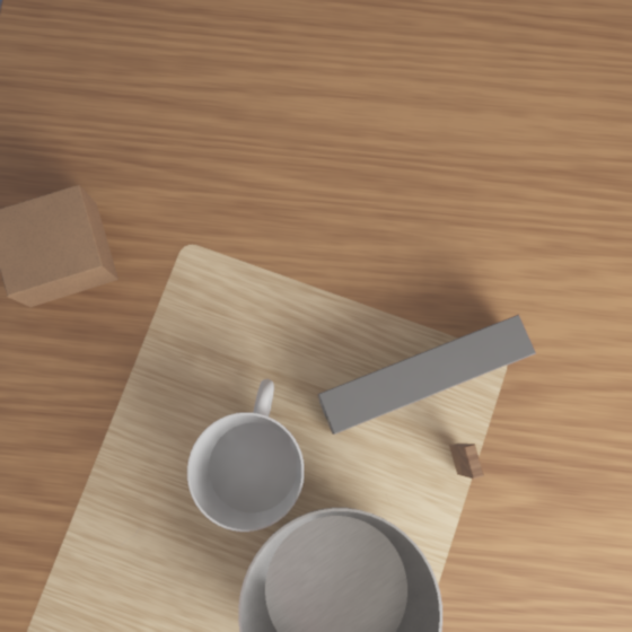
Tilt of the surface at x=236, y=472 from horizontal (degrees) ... 0
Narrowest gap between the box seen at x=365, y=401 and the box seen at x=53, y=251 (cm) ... 20.0
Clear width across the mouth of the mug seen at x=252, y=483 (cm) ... 8.3
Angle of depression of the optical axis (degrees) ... 81
